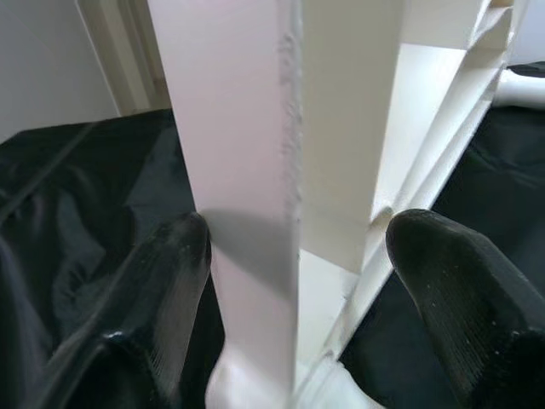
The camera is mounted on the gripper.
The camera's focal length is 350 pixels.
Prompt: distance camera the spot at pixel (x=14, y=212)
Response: Depth: 31.8 centimeters.

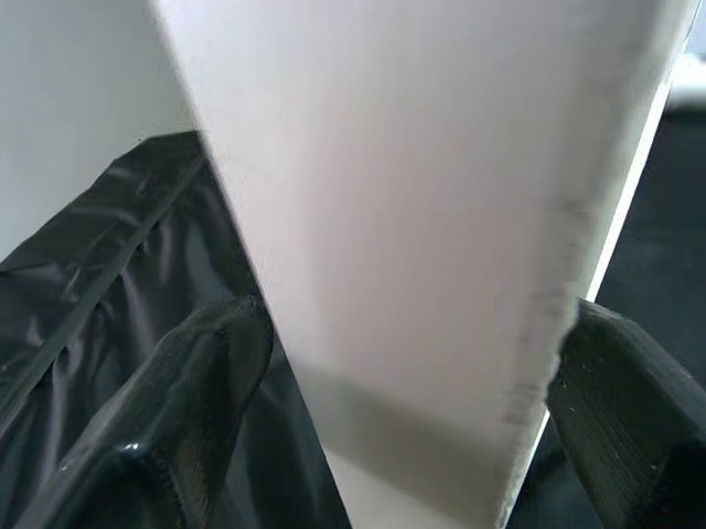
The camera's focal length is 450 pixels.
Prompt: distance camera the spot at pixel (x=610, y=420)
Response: Depth: 6.9 centimeters.

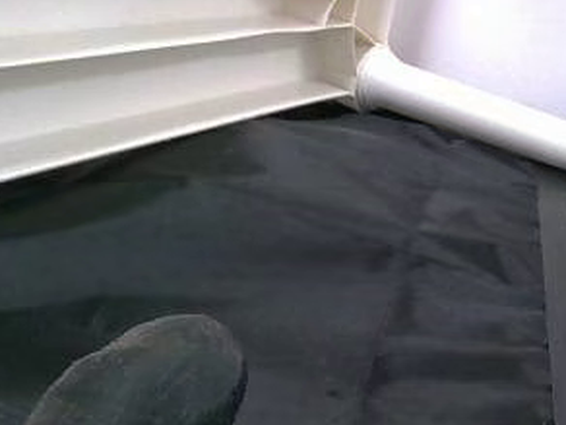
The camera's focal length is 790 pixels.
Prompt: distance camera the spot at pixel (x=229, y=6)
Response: Depth: 44.5 centimeters.

